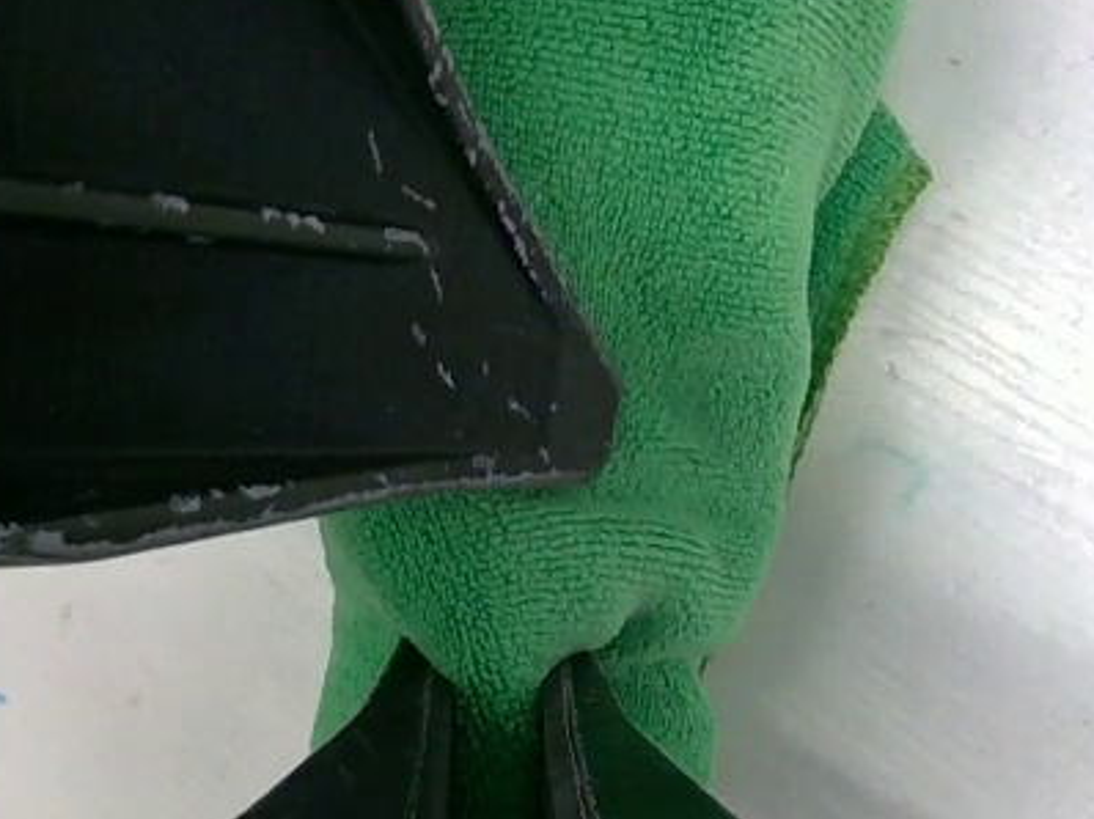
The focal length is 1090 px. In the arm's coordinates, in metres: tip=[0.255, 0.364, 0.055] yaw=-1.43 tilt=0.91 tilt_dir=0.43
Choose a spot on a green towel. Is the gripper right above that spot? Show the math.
Green towel: pixel (669, 23)
Where the gripper would land: (589, 625)
Error right in the image ≈ 0.026 m
Error up in the image ≈ 0.080 m
Image right, in the arm's axes = (cos(yaw), sin(yaw)) = (cos(-1.43), sin(-1.43)) = (0.140, -0.990)
Image up, in the arm's axes = (-sin(yaw), cos(yaw)) = (0.990, 0.140)
Move = error right × image right + error up × image up = 0.026 × (0.140, -0.990) + 0.080 × (0.990, 0.140) = (0.083, -0.015) m
Target = tip + move = (0.255, 0.364) + (0.083, -0.015) = (0.338, 0.349) m
Distance to move = √(0.083² + (-0.015)²) = 0.084 m
Lined up (within 0.02 m)? 0.084 ≥ 0.02, so no
